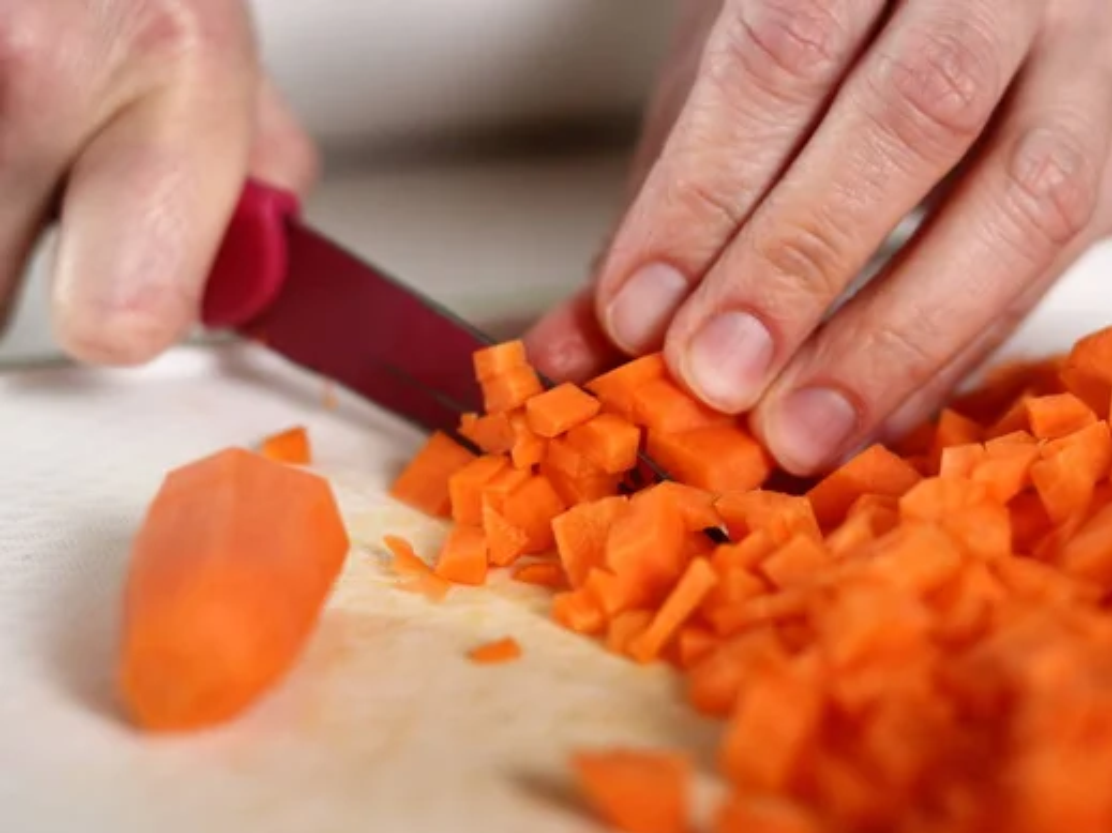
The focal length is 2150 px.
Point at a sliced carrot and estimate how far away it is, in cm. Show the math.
Position in the image: (223, 587)
Edge pixels: (153, 729), (283, 465)
Span in the image = √((283 − 153)² + (729 − 465)²) = 294 px
True span ≈ 3.9 cm
Depth = focal length × true span / span in the image = 2150 × 3.9 / 294 = 28.5 cm
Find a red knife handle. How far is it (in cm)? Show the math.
Position in the image: (249, 258)
Edge pixels: (223, 326), (275, 189)
Span in the image = √((275 − 223)² + (326 − 189)²) = 147 px
True span ≈ 2.4 cm
Depth = focal length × true span / span in the image = 2150 × 2.4 / 147 = 35.1 cm
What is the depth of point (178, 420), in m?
0.363
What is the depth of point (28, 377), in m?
0.370
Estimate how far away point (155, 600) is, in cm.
28.2
